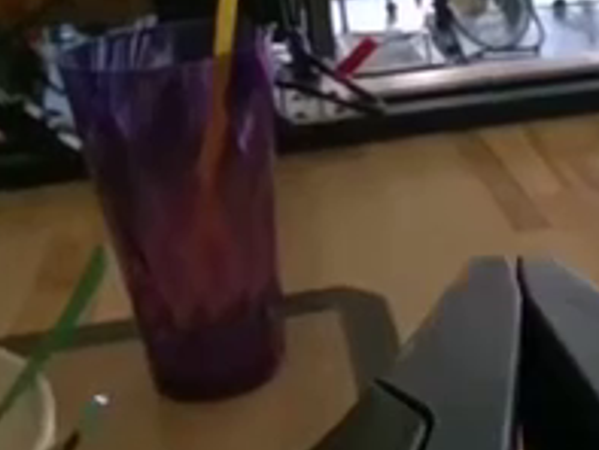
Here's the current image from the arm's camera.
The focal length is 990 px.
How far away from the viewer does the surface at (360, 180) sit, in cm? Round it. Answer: The camera is 69 centimeters from the surface at (360, 180).
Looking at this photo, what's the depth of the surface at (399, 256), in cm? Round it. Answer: The depth is 57 centimeters.
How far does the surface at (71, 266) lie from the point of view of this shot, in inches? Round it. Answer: 25 inches from the camera.
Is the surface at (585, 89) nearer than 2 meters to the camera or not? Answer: yes
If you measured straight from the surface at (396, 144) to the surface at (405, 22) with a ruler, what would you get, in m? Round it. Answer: Roughly 3.62 meters.
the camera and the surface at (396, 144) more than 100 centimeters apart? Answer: no
